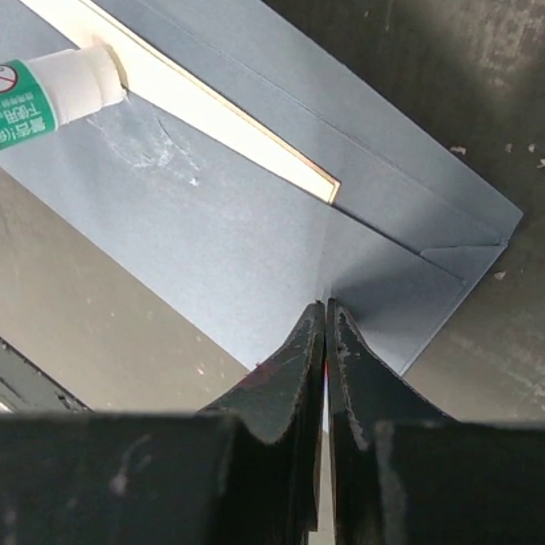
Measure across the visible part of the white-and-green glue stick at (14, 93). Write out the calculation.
Actual span ≈ 1.9 cm
Endpoints: (6, 63), (26, 139)
Span in pixels = √((26 − 6)² + (139 − 63)²) = 79 px
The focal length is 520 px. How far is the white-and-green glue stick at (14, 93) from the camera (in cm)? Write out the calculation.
Depth = focal length × actual span ÷ span in pixels = 520 × 1.9 ÷ 79 = 12.5 cm
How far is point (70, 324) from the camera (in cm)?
27.9
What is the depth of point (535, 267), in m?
0.109
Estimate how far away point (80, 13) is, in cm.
14.2
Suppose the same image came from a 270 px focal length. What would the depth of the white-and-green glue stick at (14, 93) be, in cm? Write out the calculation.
Depth = focal length × actual span ÷ span in pixels = 270 × 1.9 ÷ 79 = 6.5 cm
